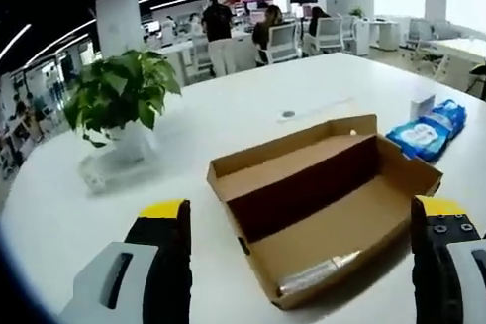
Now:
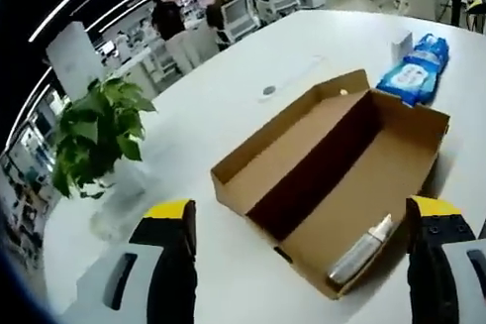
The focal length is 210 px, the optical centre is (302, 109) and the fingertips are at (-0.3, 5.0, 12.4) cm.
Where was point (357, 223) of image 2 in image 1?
[326, 249]
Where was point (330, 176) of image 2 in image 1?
[315, 201]
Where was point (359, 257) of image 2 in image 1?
[314, 278]
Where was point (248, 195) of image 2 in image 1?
[235, 189]
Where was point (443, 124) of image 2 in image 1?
[435, 179]
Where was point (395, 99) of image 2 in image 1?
[396, 148]
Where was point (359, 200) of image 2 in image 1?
[335, 230]
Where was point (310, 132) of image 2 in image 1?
[309, 156]
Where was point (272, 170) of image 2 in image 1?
[265, 177]
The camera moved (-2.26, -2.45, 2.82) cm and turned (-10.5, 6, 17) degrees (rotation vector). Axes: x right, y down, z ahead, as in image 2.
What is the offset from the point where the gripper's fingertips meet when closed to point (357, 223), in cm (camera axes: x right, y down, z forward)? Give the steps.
Same point in image 1: (326, 249)
Lens distortion: too large to triangulate
Depth by eye ≈ 26.9 cm
Right of the camera ≈ 8.2 cm
Down from the camera ≈ 16.8 cm
From the fingertips = (right, down, depth) - fingertips = (8.2, 16.8, 26.9) - (-0.3, 5.0, 12.4) = (8.5, 11.8, 14.5) cm
Would closing now pinch that exact spot? no
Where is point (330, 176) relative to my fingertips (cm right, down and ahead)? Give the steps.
Same point in image 1: (315, 201)
Lens distortion: too large to triangulate
Depth by eye ≈ 33.3 cm
Right of the camera ≈ 4.6 cm
Down from the camera ≈ 11.2 cm
From the fingertips = (right, down, depth) - fingertips = (4.6, 11.2, 33.3) - (-0.3, 5.0, 12.4) = (4.9, 6.2, 20.9) cm
Would closing now pinch that exact spot? no
